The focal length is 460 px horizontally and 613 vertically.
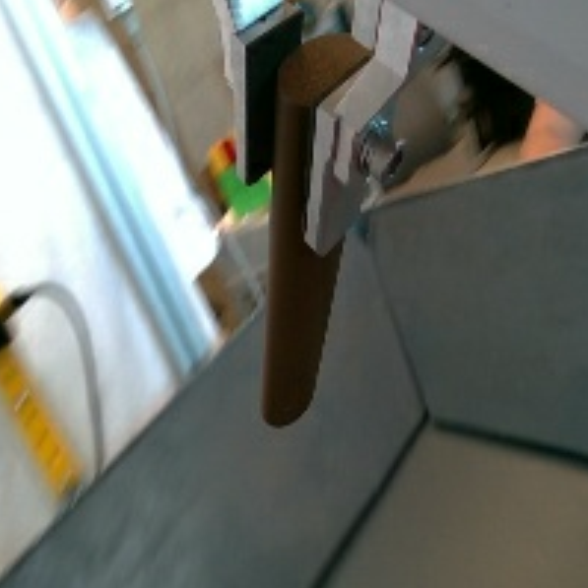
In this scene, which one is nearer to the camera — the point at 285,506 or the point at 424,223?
the point at 285,506

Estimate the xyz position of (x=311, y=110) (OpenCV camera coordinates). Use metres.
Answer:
(0.004, -0.035, 0.118)

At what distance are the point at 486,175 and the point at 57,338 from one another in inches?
19.69

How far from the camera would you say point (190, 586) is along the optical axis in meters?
0.414

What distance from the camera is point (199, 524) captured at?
1.445 feet

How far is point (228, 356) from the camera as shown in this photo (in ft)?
1.755

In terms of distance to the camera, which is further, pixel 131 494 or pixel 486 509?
pixel 131 494

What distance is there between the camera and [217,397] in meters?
0.507

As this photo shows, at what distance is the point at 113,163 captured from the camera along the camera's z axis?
0.527 meters

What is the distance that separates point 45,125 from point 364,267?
0.416 m

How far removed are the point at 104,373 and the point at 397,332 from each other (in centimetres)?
35.8

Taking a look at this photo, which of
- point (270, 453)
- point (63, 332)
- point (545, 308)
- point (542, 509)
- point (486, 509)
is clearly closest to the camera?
point (542, 509)

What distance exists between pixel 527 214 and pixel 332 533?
30.2cm

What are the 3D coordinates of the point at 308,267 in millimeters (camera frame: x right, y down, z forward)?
(5, -7, 155)

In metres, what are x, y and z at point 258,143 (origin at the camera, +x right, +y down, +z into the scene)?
(-0.011, -0.033, 0.135)

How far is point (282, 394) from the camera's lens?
0.693 feet

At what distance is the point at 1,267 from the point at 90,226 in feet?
0.331

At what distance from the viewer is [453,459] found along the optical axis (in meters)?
0.466

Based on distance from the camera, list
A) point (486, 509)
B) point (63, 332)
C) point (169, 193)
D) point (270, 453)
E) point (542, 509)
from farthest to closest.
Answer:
point (169, 193) → point (63, 332) → point (270, 453) → point (486, 509) → point (542, 509)

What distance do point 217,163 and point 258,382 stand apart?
0.908 m

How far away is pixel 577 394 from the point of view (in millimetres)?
403

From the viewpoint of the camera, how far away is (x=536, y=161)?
0.468 m

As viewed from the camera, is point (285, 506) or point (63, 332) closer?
point (285, 506)
